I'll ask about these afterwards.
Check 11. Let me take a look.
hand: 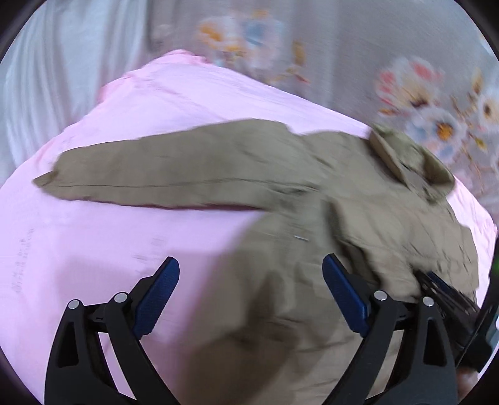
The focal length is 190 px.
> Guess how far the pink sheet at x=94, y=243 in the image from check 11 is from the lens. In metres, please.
0.150 meters.
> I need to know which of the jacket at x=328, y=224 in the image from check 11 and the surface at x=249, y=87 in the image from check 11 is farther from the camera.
The surface at x=249, y=87 in the image from check 11.
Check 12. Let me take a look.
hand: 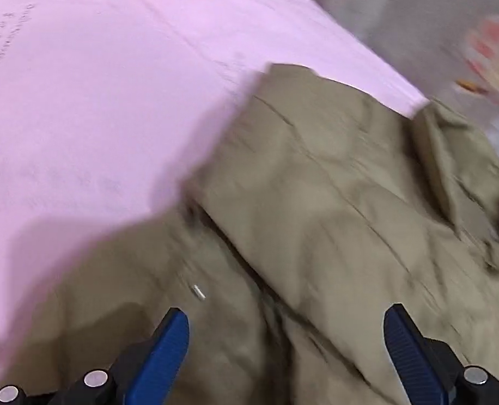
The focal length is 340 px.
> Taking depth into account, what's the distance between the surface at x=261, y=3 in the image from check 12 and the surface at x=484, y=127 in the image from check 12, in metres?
0.371 meters.
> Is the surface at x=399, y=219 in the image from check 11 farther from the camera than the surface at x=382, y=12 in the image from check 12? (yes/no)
No.
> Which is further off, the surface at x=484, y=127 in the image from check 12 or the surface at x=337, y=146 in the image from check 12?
The surface at x=484, y=127 in the image from check 12.
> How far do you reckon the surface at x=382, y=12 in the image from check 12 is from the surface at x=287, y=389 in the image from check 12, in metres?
0.449 meters.
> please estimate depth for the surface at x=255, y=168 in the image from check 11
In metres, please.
0.221 meters.
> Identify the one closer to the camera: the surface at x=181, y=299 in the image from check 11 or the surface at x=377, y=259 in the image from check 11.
The surface at x=181, y=299 in the image from check 11.
